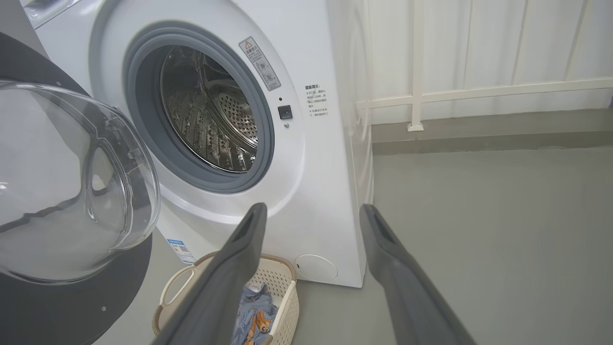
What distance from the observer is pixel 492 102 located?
112.7 centimetres

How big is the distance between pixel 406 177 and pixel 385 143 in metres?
0.25

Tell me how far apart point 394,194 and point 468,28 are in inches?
30.54

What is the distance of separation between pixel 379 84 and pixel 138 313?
1.31 metres

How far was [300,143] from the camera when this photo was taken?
42.1 centimetres

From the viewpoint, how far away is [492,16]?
0.90 meters

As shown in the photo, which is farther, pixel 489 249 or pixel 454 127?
pixel 454 127

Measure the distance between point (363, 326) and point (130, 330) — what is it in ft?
2.08

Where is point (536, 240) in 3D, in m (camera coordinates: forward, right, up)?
(0.606, 0.615, -0.132)

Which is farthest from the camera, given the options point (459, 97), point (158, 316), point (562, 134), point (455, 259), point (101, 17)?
point (459, 97)

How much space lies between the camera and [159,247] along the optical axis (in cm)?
92.7

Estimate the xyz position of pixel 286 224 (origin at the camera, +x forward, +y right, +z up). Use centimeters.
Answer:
(52.6, -4.3, -7.4)

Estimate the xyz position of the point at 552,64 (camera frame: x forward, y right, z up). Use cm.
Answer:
(90.1, 100.5, 51.2)

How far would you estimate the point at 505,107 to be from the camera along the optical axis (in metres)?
1.12

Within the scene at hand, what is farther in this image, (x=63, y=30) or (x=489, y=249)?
(x=489, y=249)

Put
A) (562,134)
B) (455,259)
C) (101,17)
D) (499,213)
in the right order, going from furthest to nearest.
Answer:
(562,134) → (499,213) → (455,259) → (101,17)

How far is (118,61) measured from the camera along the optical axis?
0.44 meters

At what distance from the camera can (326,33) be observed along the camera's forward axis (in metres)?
0.30

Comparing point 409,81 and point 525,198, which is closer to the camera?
point 525,198

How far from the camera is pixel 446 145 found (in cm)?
106.7

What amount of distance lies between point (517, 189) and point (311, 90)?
0.85 meters

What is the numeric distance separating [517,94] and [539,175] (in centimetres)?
42.8

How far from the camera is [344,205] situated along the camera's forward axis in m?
0.45
